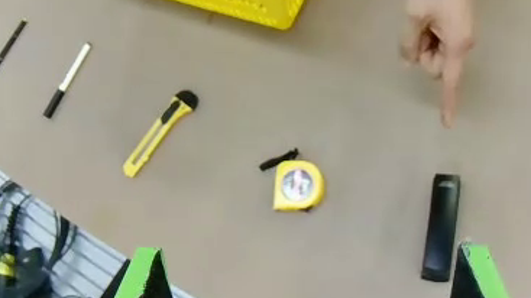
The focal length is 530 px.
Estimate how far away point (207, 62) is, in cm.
73.4
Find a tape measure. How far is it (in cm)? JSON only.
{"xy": [298, 182], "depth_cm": 61.5}
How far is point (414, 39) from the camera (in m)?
0.523
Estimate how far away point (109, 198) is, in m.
0.689
